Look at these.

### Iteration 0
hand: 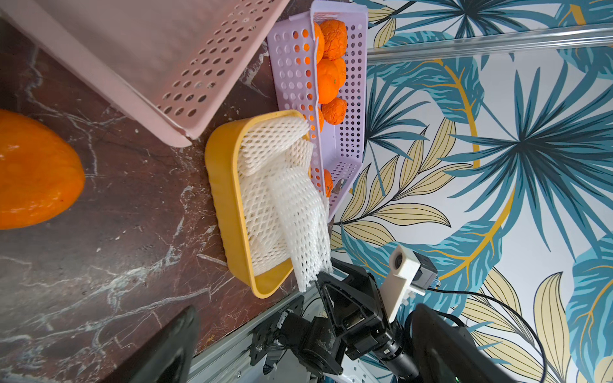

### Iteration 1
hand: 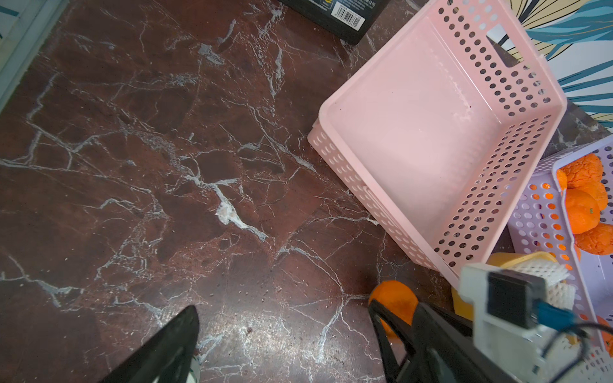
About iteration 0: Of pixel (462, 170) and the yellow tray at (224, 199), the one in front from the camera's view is the yellow tray at (224, 199).
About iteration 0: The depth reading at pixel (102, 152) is 17.9 centimeters.
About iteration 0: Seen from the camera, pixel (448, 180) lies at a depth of 64.7 centimeters.
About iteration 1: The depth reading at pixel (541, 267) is 29.4 centimeters.
